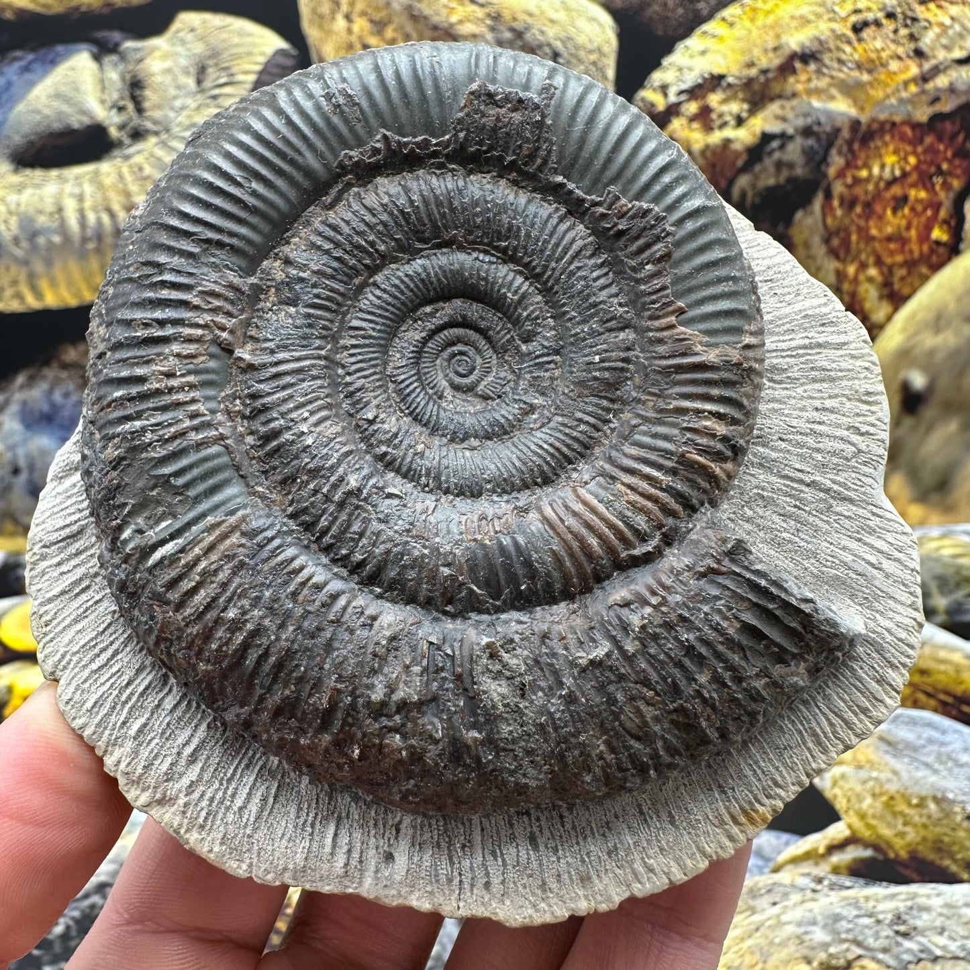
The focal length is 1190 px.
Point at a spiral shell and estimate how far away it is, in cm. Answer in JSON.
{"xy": [458, 499], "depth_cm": 12.6}
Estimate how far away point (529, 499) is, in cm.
12.6
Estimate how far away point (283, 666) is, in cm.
12.4
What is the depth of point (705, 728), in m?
0.126
